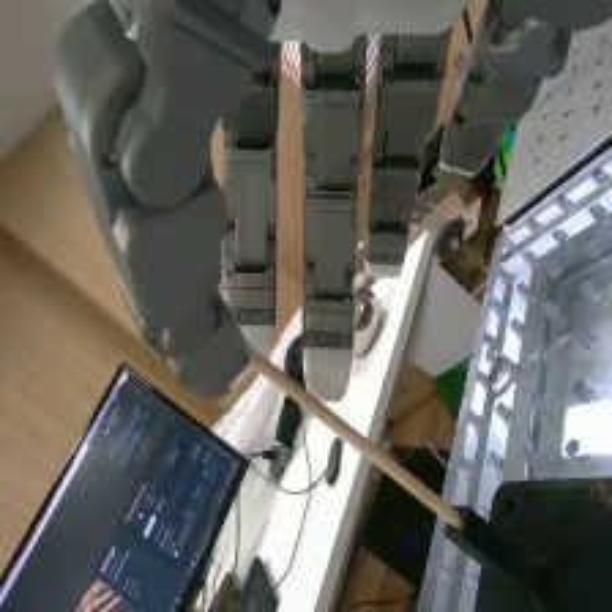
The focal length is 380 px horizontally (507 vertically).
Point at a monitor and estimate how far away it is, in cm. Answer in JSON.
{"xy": [135, 520], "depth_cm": 75.5}
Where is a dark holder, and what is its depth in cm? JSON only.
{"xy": [545, 547], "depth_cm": 16.3}
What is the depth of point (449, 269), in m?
2.120
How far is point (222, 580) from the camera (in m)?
0.849
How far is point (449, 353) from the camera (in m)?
0.693
